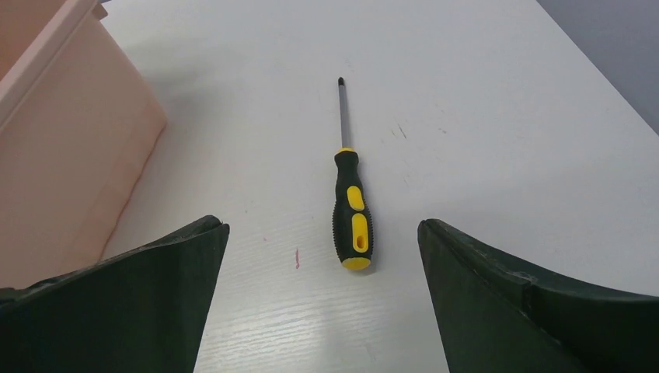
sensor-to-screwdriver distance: 23 cm
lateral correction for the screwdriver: right
